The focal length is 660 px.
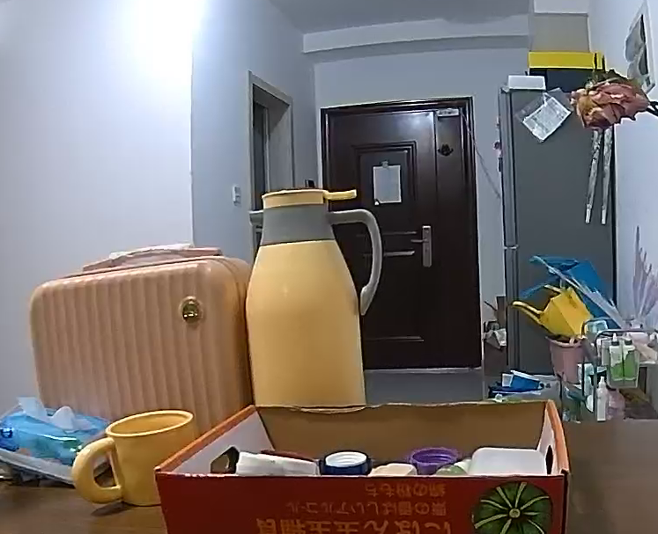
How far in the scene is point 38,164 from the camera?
10.799 feet

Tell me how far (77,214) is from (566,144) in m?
2.473

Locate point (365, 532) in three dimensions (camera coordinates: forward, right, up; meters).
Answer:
(0.458, 0.024, -0.196)

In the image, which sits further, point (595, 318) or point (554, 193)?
point (554, 193)

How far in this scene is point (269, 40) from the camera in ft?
13.888

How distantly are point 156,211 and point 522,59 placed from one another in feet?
9.956

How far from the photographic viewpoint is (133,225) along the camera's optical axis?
315.1 cm

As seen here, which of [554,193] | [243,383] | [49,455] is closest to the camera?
[49,455]

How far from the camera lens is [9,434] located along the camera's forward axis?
27.86 inches

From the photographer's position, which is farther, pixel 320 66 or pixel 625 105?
pixel 320 66

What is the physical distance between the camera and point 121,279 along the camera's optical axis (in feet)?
2.623

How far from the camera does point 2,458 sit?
71.4 centimetres

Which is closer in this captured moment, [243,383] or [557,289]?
[243,383]

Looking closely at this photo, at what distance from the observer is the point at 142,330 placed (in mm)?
795

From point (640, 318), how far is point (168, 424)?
2228mm

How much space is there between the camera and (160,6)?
3.108 m

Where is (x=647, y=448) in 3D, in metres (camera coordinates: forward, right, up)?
(0.657, 0.359, -0.196)

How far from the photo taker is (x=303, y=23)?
4709 millimetres

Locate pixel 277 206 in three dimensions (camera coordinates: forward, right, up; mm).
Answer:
(786, -62, 74)

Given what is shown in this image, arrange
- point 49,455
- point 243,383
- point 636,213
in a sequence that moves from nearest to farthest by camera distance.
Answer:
point 49,455 → point 243,383 → point 636,213

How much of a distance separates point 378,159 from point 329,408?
4.449 metres

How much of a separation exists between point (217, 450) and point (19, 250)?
317.2cm

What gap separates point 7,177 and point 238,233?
4.539ft
